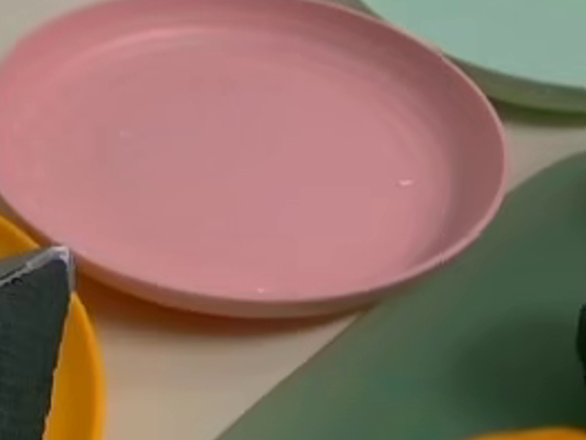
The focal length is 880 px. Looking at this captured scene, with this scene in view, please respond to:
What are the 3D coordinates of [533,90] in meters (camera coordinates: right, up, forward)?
(0.102, 0.055, 0.371)

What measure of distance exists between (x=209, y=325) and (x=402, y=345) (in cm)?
6.0

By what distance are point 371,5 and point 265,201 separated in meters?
0.144

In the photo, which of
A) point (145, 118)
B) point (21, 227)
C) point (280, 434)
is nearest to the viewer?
point (280, 434)

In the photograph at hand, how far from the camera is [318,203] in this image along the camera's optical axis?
1.047ft

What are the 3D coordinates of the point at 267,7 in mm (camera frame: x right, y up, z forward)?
(-11, 96, 395)

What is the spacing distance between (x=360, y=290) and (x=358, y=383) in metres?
0.028

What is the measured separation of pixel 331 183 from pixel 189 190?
53 mm

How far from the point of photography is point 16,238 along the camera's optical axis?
0.269 meters

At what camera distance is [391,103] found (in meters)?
0.371

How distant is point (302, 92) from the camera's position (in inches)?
14.66

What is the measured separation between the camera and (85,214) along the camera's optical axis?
298 millimetres

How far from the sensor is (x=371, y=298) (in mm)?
276

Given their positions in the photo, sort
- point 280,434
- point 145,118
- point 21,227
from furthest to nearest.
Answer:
1. point 145,118
2. point 21,227
3. point 280,434

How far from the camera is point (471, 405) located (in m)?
0.255

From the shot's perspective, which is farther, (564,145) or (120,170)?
(564,145)

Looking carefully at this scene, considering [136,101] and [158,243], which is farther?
[136,101]

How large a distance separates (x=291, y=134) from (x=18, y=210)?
0.116m

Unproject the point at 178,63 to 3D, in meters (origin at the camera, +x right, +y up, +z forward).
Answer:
(-0.049, 0.067, 0.376)

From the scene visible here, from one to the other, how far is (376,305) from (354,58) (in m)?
0.143

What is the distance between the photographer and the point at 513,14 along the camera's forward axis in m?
0.455

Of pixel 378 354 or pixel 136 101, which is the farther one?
pixel 136 101

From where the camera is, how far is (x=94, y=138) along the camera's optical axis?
1.088 feet
